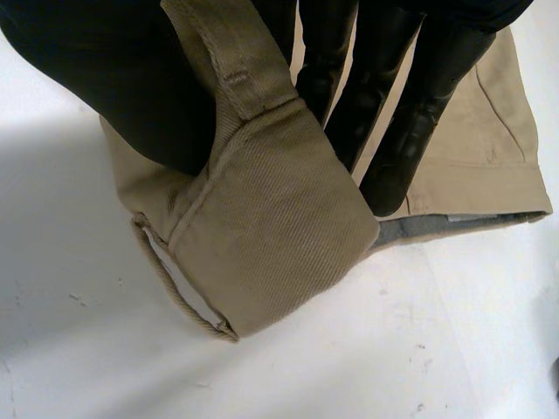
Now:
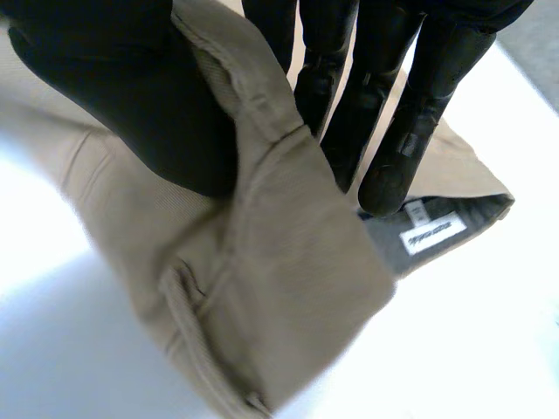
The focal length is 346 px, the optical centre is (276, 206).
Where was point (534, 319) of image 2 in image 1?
[540, 290]
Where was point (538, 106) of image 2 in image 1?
out of view
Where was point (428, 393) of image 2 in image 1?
[439, 322]
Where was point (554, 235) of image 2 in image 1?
out of view
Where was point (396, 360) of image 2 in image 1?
[420, 289]
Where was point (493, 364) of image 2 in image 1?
[496, 315]
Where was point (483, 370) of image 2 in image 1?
[487, 318]
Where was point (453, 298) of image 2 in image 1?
[478, 253]
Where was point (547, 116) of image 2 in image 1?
out of view
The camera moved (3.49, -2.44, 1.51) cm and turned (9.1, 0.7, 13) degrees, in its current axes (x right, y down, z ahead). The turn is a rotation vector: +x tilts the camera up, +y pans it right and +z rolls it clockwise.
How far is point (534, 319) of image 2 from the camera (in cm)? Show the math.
Match in image 1: (540, 290)
Lens distortion: small
With the camera's turn undone = (540, 290) rotated by (-9.1, -0.7, -13) degrees = (562, 285)
Shift in y = 285 − 319 = -34 px
Pixels from centre = 285 − 206 = 79 px
Depth = (focal length × move down − pixels from centre × move ahead) ÷ shift = (346 × (-2.44) − 79 × 1.51) ÷ (-34) = (-844.24 − 119.29) ÷ (-34) = -963.53 ÷ (-34) = 28.3 cm
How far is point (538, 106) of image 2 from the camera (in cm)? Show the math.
Match in image 1: out of view, so can't triangulate
Depth by eye ≈ 54.6 cm
